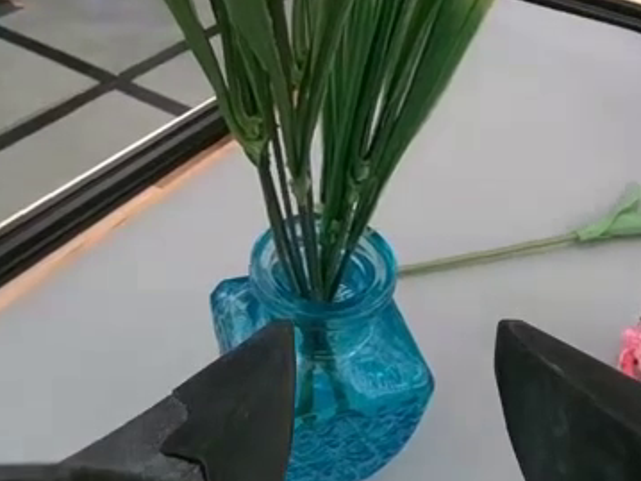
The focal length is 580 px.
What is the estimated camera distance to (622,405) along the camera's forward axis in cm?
6.9

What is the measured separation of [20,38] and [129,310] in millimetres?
2404

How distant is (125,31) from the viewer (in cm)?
241.2

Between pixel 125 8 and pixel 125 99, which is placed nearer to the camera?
pixel 125 99

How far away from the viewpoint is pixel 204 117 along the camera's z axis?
0.448 meters

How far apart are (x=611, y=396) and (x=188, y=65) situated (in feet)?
7.661

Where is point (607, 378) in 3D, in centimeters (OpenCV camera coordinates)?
(4.0, 1.9, 7.8)

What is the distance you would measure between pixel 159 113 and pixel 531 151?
5.633ft

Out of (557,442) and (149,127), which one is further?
(149,127)

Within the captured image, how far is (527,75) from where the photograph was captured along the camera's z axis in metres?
0.550

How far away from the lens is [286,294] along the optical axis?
0.588 ft

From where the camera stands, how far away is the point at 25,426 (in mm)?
276

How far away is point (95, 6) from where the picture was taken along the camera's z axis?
2.559 m

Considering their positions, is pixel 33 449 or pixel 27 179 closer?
pixel 33 449

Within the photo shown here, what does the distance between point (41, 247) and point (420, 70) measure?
0.289 metres

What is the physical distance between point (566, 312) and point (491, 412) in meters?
0.090

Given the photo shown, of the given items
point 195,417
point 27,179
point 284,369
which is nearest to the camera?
point 195,417

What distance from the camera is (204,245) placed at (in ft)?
1.209

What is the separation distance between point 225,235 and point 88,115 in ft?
5.832

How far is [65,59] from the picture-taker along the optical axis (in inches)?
87.01

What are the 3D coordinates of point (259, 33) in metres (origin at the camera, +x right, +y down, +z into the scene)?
(-0.013, -0.045, 0.128)

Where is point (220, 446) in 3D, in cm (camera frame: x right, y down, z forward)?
(-1.1, 2.2, 6.3)

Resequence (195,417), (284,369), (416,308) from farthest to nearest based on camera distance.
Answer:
(416,308), (284,369), (195,417)
